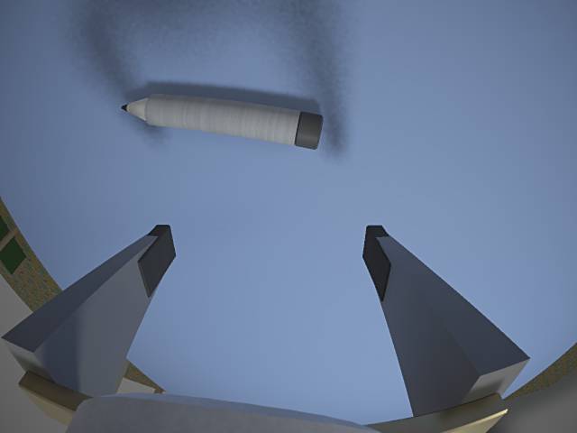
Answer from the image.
[INFO] pixel <155, 79> depth (from camera): 13.8 cm
[INFO] the marker at <231, 118> depth (from camera): 13.2 cm
[INFO] pixel <539, 121> depth (from camera): 11.7 cm
[INFO] pixel <210, 304> depth (from camera): 27.1 cm
[INFO] pixel <375, 414> depth (from camera): 50.5 cm
